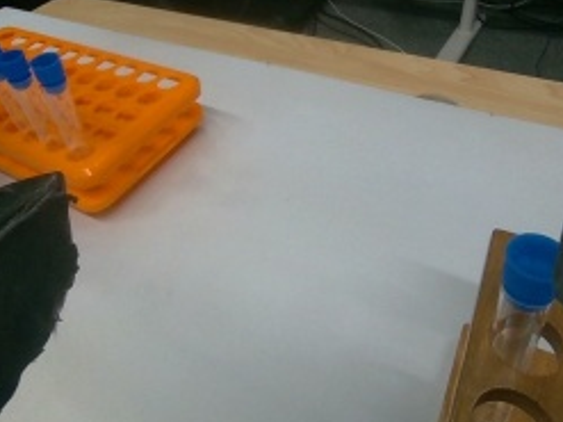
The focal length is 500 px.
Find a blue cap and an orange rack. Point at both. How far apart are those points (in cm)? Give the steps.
Blue cap: pixel (532, 249), depth ~ 13.8 cm
Orange rack: pixel (140, 110), depth ~ 34.6 cm
Gap in the image plane ~ 17.1 cm
Depth gap = 34.6 - 13.8 = 20.8 cm
Total distance = sqrt(gap in the image plane**2 + depth gap**2) = sqrt(17.1**2 + 20.8**2) = 26.9 cm
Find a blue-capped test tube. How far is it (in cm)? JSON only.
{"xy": [46, 65], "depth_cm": 26.6}
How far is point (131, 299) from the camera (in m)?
0.287
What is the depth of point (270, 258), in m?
0.300
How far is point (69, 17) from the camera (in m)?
0.643
